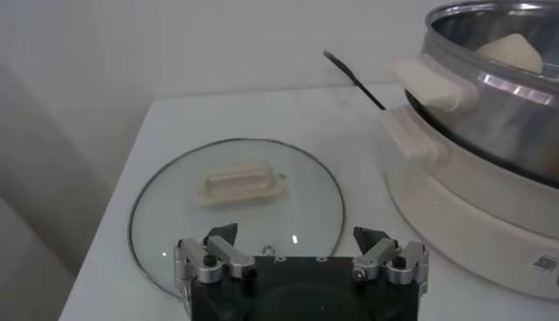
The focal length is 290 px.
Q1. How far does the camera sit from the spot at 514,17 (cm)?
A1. 34.4

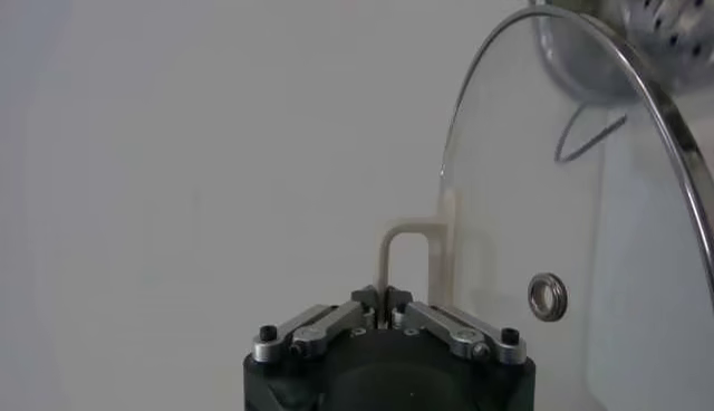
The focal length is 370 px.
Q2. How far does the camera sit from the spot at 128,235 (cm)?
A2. 55.3

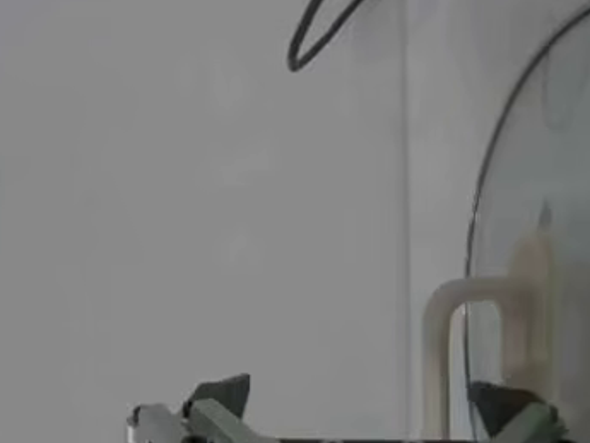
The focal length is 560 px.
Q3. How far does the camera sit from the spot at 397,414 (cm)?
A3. 52.1

